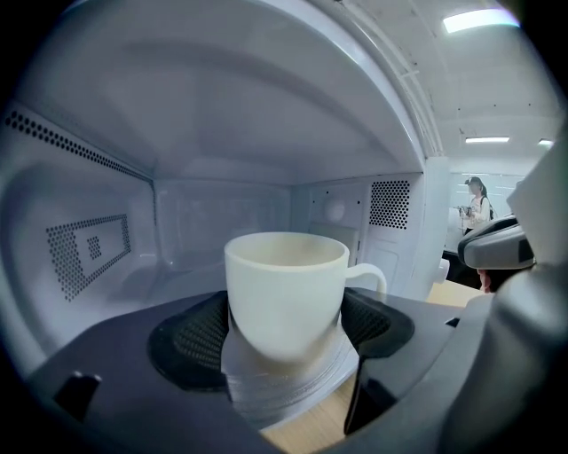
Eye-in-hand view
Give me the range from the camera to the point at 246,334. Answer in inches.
Maybe 2.5 inches.
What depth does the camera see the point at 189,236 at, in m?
About 0.219 metres.
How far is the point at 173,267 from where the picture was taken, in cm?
20.2 centimetres, roughly.
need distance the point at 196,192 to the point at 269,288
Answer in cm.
roughly 24.4 centimetres
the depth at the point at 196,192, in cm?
I'd say 21.8 centimetres.
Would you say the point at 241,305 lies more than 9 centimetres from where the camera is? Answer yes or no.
no
